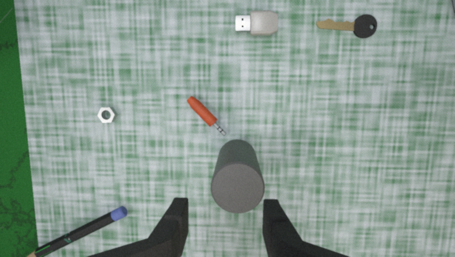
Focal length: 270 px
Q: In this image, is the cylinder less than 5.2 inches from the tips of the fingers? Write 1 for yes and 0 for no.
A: 1
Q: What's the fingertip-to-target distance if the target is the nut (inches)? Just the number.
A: 6.8
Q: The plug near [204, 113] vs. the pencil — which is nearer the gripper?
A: plug
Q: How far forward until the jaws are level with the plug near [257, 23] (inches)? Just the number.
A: 4.8
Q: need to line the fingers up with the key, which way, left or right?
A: right
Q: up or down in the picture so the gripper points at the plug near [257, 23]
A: up
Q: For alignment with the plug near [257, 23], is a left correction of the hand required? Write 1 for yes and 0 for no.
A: 0
